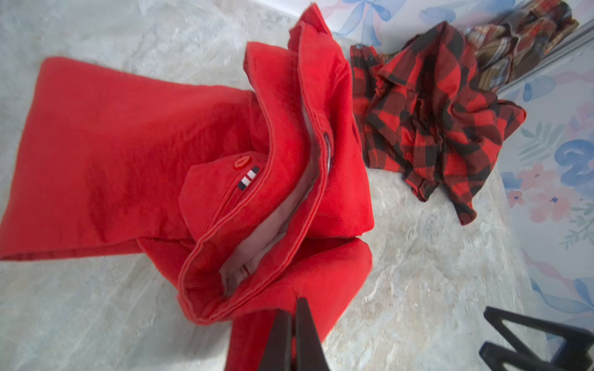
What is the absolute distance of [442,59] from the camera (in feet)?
1.11

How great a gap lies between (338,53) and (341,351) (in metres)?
0.34

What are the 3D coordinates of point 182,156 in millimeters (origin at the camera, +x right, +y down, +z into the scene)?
(-135, -37, 253)

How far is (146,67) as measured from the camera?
300 millimetres

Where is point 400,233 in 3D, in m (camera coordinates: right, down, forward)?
(0.202, 0.077, 0.389)

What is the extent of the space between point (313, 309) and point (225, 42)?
40.7 centimetres

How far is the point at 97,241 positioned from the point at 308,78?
0.840 ft

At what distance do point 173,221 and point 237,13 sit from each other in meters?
0.37

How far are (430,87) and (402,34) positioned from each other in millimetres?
191

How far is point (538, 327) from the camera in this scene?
0.22 meters

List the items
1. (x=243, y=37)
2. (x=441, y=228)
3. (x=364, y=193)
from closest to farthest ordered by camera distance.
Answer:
(x=364, y=193)
(x=243, y=37)
(x=441, y=228)

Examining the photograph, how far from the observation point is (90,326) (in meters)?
0.21

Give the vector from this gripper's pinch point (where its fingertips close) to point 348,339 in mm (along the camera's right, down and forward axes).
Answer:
(83, 155, 210)

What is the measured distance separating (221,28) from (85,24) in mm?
186

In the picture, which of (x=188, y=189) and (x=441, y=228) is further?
(x=441, y=228)

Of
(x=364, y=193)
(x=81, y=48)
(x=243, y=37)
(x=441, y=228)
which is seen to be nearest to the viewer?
(x=364, y=193)

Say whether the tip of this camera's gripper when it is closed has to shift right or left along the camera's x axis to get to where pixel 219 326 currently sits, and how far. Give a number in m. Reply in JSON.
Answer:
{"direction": "left", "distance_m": 0.088}

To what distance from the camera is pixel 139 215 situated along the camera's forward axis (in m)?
0.23

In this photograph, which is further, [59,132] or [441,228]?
[441,228]

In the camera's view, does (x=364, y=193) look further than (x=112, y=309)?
No

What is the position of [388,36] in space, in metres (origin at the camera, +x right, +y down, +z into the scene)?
(0.231, -0.347, 0.502)

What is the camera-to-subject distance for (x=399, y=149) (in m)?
0.41

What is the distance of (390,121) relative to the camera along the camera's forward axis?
37.6 cm

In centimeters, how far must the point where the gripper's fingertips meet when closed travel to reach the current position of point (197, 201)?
14.5

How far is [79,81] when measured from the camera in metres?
0.24

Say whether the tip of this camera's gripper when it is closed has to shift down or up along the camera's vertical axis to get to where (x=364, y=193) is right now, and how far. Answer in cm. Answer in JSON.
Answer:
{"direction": "up", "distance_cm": 4.8}

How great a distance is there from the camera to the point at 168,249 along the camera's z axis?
0.24 meters
